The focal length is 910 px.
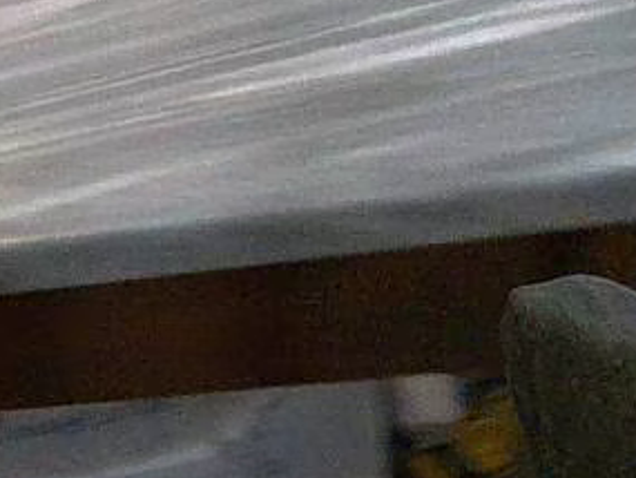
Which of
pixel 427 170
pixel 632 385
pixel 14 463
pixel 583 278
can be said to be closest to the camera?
pixel 632 385

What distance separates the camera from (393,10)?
28.9cm

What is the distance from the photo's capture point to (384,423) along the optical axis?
76.8cm

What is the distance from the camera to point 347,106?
0.806 feet

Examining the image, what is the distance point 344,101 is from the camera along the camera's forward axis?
0.248m

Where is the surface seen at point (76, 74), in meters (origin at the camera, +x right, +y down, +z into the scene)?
(-0.077, -0.053, 0.281)

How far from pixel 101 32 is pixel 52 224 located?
114mm

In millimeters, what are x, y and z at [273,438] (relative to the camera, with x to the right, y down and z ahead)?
(-38, 164, 745)

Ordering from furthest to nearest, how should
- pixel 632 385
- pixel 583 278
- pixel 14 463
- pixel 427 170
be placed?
pixel 14 463, pixel 427 170, pixel 583 278, pixel 632 385

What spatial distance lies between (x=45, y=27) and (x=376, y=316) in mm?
167

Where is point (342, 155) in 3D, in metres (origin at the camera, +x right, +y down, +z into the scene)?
(0.005, -0.021, 0.227)

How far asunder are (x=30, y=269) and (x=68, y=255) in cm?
1.1

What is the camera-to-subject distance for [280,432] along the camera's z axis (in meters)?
0.750

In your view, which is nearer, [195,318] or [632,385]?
[632,385]

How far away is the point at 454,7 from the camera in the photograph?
285 millimetres

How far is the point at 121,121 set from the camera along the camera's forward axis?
0.831ft

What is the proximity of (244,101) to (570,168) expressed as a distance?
89 mm

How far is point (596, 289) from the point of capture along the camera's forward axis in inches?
3.87

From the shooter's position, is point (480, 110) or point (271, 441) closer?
point (480, 110)

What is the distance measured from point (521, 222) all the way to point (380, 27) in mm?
95

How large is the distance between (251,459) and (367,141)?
1.790 ft

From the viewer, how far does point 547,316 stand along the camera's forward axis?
0.319ft

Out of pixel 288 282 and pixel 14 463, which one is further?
pixel 14 463
